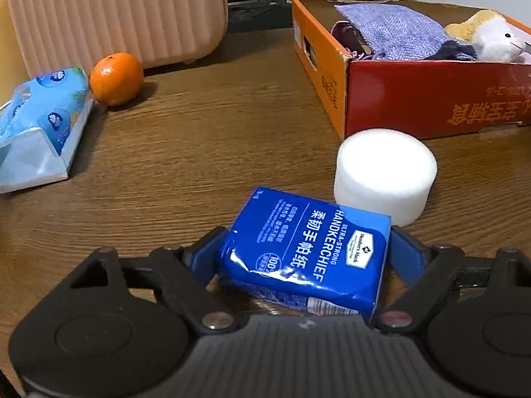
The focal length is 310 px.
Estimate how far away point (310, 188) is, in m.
0.20
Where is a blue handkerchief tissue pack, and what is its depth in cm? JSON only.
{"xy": [310, 251], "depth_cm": 12.4}
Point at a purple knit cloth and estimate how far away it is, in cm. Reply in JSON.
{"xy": [394, 32], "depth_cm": 21.5}
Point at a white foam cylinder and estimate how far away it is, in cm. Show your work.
Location: (386, 175)
Opposite edges: (337, 156), (430, 191)
Span in the image = √((430 − 337)² + (191 − 156)²) = 99 px
Physical span ≈ 5.6 cm
Depth = focal length × physical span / span in the image = 310 × 5.6 / 99 = 17.5 cm
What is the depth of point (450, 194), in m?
0.19
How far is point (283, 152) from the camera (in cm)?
22.8
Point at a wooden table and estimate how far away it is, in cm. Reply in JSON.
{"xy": [212, 136], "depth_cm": 24.4}
